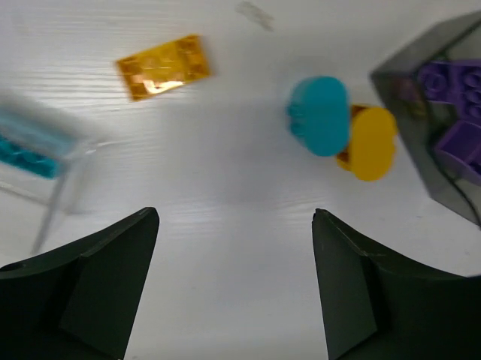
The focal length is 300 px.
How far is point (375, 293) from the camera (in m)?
0.063
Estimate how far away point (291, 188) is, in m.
0.281
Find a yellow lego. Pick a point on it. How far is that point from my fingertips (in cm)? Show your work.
Where the fingertips would meet: at (228, 215), depth ~ 14.9 cm
Yellow lego: at (174, 64), depth ~ 21.5 cm
Forward = object depth - fingertip depth = 21.5 - 14.9 = 6.6 cm
Right of the fingertips ~ -4.2 cm
Down from the fingertips ~ -10.4 cm
Distance = sqrt(forward**2 + right**2 + down**2) = sqrt(6.6**2 + (-4.2)**2 + (-10.4)**2) = 13.0 cm
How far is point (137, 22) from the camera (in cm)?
21.9
